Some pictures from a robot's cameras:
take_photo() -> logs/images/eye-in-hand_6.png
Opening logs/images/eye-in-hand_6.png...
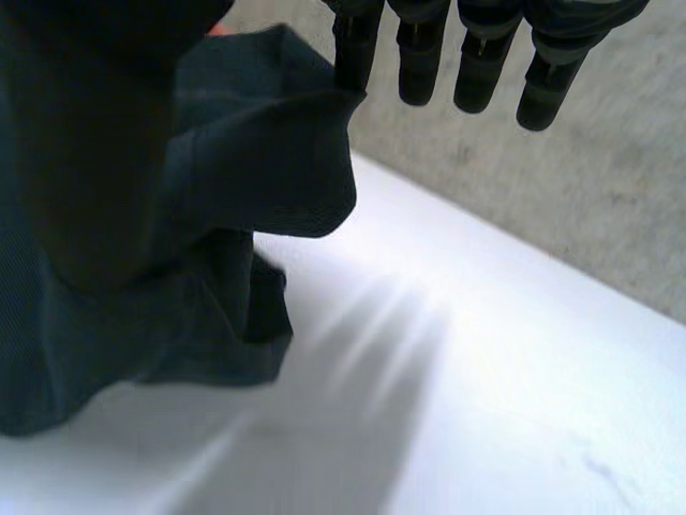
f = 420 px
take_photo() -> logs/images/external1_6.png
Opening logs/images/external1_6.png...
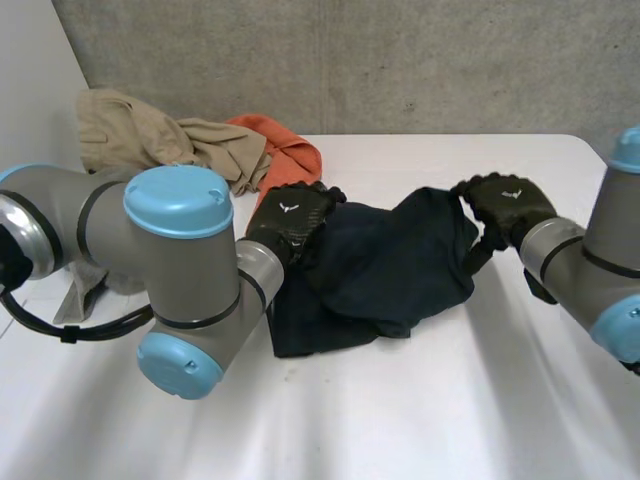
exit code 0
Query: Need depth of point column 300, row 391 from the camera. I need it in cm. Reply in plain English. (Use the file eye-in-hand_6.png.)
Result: Roughly 24.2 centimetres from the viewpoint.
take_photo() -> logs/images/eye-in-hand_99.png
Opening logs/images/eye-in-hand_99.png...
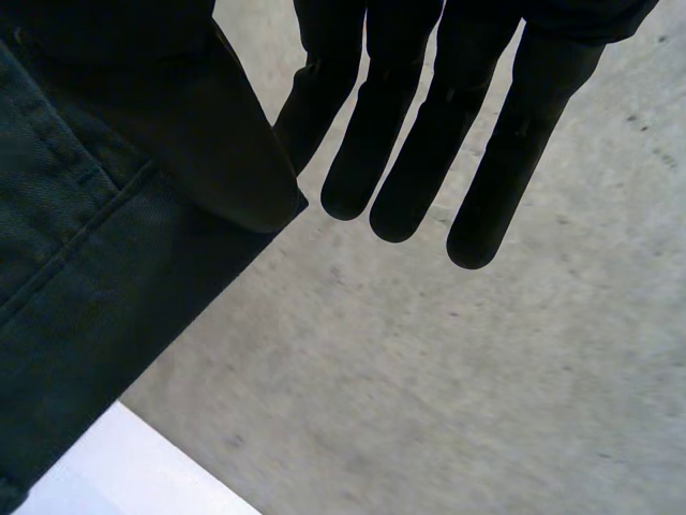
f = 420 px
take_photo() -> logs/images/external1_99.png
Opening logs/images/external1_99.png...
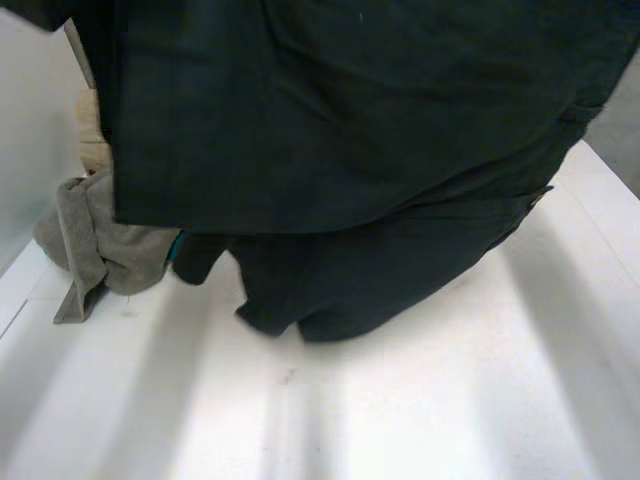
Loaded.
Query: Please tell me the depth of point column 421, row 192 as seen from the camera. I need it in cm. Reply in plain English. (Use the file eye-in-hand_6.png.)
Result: It's 62.2 centimetres away.
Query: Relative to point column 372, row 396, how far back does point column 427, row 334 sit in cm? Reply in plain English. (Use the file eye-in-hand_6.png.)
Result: Roughly 6.9 centimetres.
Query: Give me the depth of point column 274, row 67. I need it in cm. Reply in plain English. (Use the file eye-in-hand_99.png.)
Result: I'd estimate 77.9 centimetres.
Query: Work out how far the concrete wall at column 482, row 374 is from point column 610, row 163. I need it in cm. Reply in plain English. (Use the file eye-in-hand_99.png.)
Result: ~37.6 centimetres
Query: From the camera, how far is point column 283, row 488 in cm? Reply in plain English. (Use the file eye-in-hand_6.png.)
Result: Roughly 19.1 centimetres from the viewpoint.
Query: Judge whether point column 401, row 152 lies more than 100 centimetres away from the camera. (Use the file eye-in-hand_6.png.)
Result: no
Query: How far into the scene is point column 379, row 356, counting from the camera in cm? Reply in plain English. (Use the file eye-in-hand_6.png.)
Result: It's about 28.4 centimetres away.
